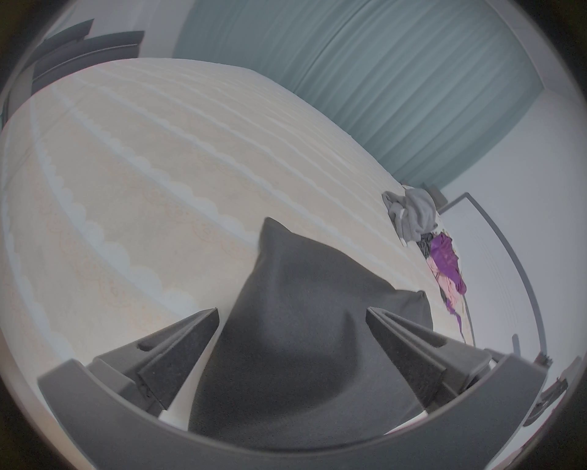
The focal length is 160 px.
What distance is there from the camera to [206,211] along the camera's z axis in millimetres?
129

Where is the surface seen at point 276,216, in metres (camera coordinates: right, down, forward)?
(-0.018, -0.021, 0.171)

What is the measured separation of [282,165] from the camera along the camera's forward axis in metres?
0.23

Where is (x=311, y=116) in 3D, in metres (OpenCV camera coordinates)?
(0.079, -0.520, 0.591)

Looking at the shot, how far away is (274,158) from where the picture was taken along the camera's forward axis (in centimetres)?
23.1

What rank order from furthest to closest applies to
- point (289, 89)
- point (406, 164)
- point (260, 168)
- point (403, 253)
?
point (406, 164) > point (289, 89) > point (403, 253) > point (260, 168)

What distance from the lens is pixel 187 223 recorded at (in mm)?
115

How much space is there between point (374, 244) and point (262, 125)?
12.45 inches

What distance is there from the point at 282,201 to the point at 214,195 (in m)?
0.08

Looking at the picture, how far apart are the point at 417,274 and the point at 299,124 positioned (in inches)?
20.82

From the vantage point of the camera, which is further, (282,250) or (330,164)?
(330,164)

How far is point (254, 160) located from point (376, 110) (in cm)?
143.3

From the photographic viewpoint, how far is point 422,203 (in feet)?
1.24

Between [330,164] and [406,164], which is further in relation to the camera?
[406,164]

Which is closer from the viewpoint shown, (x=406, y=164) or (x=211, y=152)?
(x=211, y=152)

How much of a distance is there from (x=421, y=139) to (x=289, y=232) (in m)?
1.66

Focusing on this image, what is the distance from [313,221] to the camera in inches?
7.94

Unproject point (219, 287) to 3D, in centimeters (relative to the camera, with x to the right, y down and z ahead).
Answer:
(-5.3, 3.8, 10.5)

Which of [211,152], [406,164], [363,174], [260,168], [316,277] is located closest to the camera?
[316,277]

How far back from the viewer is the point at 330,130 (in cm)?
62.3

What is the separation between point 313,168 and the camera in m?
0.29

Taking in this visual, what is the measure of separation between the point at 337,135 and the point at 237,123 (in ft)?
1.87

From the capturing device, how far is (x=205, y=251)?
11.3cm
